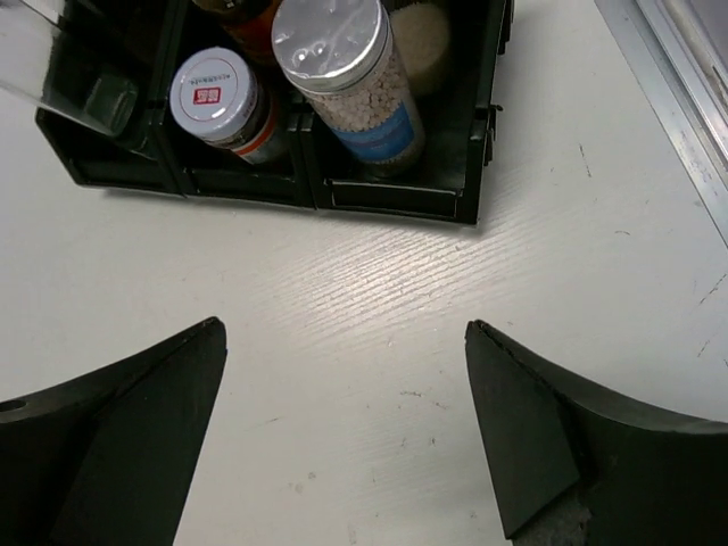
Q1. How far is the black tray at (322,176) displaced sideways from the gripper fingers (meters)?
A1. Approximately 0.025 meters to the left.

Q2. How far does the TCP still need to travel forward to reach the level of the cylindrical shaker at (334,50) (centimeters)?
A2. It's 14.2 centimeters.

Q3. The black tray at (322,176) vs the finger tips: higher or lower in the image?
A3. In the image, the black tray at (322,176) appears higher than the finger tips.

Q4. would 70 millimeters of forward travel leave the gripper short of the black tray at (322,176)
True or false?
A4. true

